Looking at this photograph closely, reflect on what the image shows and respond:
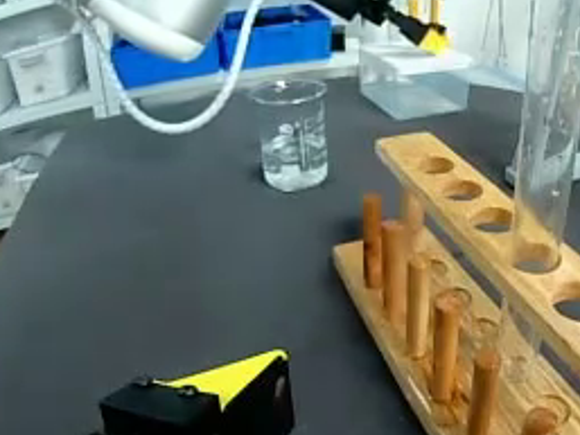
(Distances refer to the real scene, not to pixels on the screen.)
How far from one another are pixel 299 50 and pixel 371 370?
161.0cm

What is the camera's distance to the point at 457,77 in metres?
0.522

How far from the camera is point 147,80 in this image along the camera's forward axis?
1.682m

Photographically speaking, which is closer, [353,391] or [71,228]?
[353,391]

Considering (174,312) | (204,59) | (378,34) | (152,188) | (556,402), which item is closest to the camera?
(556,402)

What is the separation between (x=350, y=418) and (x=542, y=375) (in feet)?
0.315

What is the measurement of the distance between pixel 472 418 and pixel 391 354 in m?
0.071

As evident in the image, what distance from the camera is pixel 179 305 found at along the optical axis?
308mm

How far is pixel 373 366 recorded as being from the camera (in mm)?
243

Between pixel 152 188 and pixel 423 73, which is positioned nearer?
pixel 152 188

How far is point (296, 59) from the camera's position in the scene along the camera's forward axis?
67.49 inches

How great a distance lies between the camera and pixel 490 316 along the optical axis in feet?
0.787

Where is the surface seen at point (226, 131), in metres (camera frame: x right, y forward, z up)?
(-0.079, 0.564, 0.099)

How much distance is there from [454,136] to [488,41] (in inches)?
90.57

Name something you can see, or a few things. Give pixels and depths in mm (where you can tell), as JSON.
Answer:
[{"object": "rack", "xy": [499, 345]}, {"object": "tube", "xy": [545, 118], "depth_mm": 135}]

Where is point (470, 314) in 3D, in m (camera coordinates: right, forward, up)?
(0.096, 0.242, -0.054)

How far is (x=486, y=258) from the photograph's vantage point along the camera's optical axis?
0.175m

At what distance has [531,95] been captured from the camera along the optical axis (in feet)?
0.447
